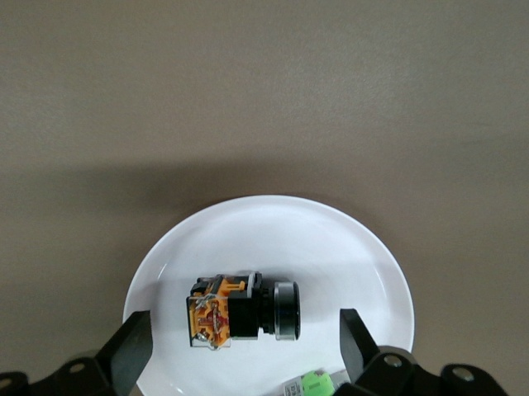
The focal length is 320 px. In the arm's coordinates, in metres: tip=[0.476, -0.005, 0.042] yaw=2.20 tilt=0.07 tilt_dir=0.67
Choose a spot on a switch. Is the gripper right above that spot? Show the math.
Switch: pixel (244, 308)
Where the gripper would land: (247, 292)
Error right in the image ≈ -0.002 m
Error up in the image ≈ -0.007 m
Image right, in the arm's axes = (cos(yaw), sin(yaw)) = (cos(2.20), sin(2.20)) = (-0.589, 0.808)
Image up, in the arm's axes = (-sin(yaw), cos(yaw)) = (-0.808, -0.589)
Move = error right × image right + error up × image up = -0.002 × (-0.589, 0.808) + (-0.007) × (-0.808, -0.589) = (0.007, 0.003) m
Target = tip + move = (0.476, -0.005) + (0.007, 0.003) = (0.483, -0.002) m
Distance to move = √(0.007² + 0.003²) = 0.008 m
Lined up (within 0.02 m)? 0.008 < 0.02, so yes
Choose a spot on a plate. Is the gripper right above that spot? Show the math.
Plate: pixel (331, 240)
Where the gripper would land: (247, 292)
Error right in the image ≈ 0.053 m
Error up in the image ≈ 0.024 m
Image right, in the arm's axes = (cos(yaw), sin(yaw)) = (cos(2.20), sin(2.20)) = (-0.589, 0.808)
Image up, in the arm's axes = (-sin(yaw), cos(yaw)) = (-0.808, -0.589)
Move = error right × image right + error up × image up = 0.053 × (-0.589, 0.808) + 0.024 × (-0.808, -0.589) = (-0.051, 0.029) m
Target = tip + move = (0.476, -0.005) + (-0.051, 0.029) = (0.425, 0.024) m
Distance to move = √((-0.051)² + 0.029²) = 0.059 m
Lined up (within 0.02 m)? 0.059 ≥ 0.02, so no
